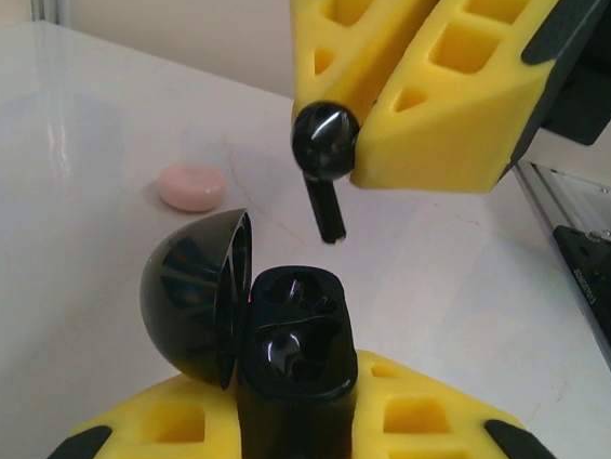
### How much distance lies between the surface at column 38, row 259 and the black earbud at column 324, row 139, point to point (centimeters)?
22.1

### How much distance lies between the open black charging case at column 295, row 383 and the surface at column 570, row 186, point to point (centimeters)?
62.6

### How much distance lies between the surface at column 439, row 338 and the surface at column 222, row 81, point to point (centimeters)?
45.7

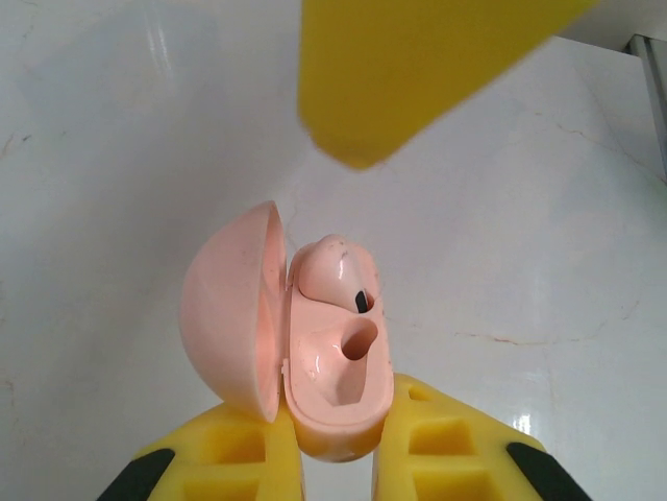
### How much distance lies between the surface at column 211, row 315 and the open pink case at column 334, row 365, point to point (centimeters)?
2.6

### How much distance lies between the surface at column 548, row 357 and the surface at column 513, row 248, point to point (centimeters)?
7.8

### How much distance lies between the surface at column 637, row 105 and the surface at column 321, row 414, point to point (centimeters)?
49.0

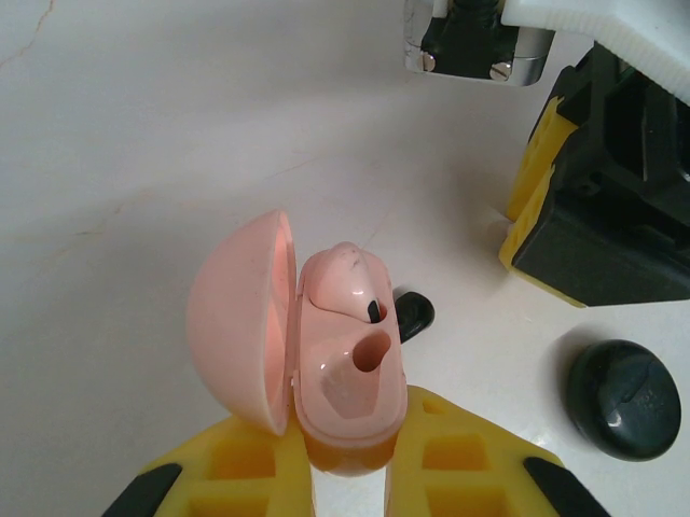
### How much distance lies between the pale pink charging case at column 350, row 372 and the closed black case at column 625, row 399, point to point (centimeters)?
15.0

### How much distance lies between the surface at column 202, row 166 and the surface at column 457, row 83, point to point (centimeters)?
13.8

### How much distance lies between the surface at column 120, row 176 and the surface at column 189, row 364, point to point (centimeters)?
7.7

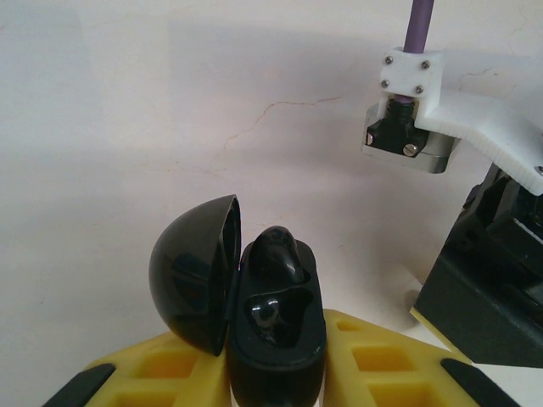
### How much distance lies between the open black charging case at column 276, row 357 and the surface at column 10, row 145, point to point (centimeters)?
21.8

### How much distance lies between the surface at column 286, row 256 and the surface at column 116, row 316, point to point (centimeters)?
12.0

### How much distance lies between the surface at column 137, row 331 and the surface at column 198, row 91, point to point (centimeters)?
17.9

